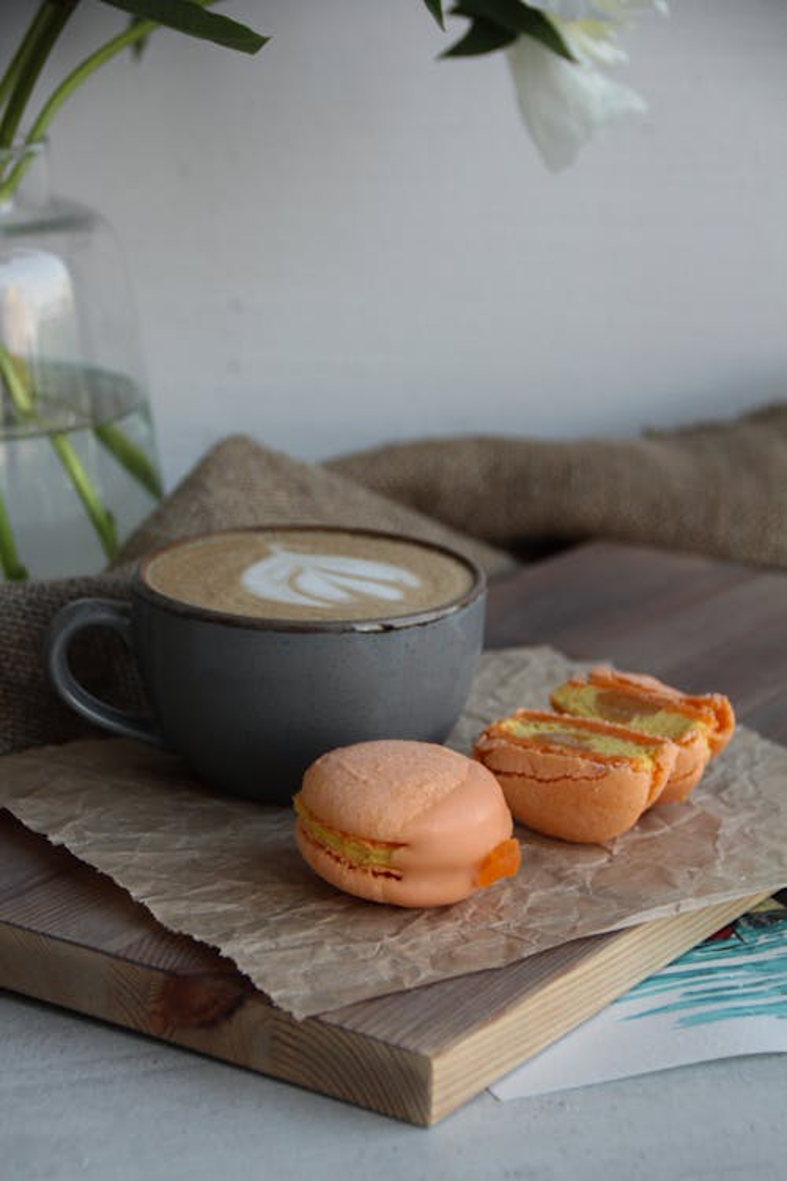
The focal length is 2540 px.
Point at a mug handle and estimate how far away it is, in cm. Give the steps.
Location: (73, 685)
Edge pixels: (71, 603), (125, 737)
Size in pixels = sqrt((125 - 71)^2 + (737 - 603)^2) = 144 px
Real size ≈ 3.9 cm
Distance from the camera = focal length * real size / size in pixels = 2540 * 3.9 / 144 = 68.8 cm
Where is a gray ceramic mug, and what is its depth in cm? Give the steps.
Location: (284, 662)
Edge pixels: (51, 677), (482, 640)
Size in pixels = sqrt((482 - 51)^2 + (677 - 640)^2) = 433 px
Real size ≈ 11.2 cm
Distance from the camera = focal length * real size / size in pixels = 2540 * 11.2 / 433 = 65.7 cm
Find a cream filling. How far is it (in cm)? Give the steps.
Location: (578, 739)
Edge pixels: (501, 723), (657, 755)
Size in pixels = sqrt((657 - 501)^2 + (755 - 723)^2) = 159 px
Real size ≈ 4.2 cm
Distance from the camera = focal length * real size / size in pixels = 2540 * 4.2 / 159 = 67.1 cm
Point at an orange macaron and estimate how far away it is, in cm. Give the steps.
Location: (405, 822)
Edge pixels: (295, 803), (518, 844)
Size in pixels = sqrt((518 - 295)^2 + (844 - 803)^2) = 227 px
Real size ≈ 5.5 cm
Distance from the camera = focal length * real size / size in pixels = 2540 * 5.5 / 227 = 61.5 cm
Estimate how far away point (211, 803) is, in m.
0.675
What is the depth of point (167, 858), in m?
0.640
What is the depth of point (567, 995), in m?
0.596
